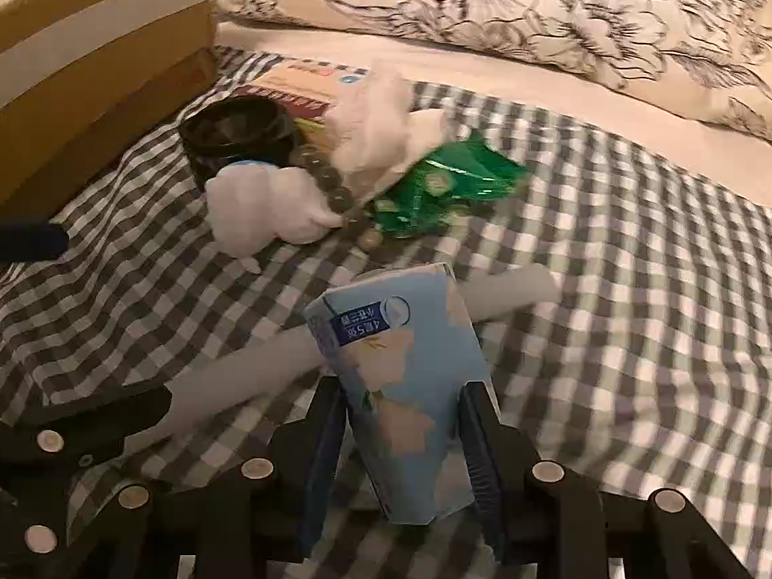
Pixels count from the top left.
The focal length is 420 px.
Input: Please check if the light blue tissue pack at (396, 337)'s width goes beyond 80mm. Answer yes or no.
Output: no
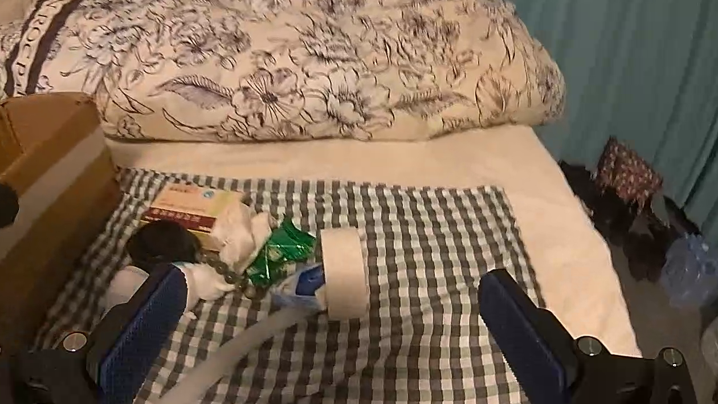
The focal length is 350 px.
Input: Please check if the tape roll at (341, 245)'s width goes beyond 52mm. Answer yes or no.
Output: no
